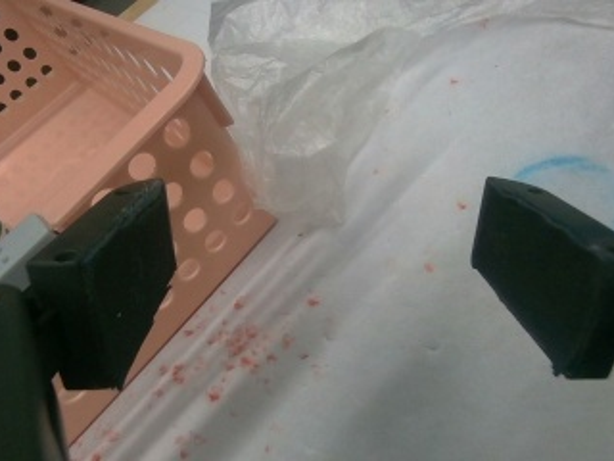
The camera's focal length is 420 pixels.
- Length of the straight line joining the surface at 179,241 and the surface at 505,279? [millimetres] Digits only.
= 107
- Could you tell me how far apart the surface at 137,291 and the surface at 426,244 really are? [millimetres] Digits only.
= 108
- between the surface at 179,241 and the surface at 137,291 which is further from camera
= surface at 179,241
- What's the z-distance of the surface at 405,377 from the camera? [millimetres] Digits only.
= 134
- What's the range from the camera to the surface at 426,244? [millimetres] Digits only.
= 157
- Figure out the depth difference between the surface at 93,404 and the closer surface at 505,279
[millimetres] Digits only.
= 63
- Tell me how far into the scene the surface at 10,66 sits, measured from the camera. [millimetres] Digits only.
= 310
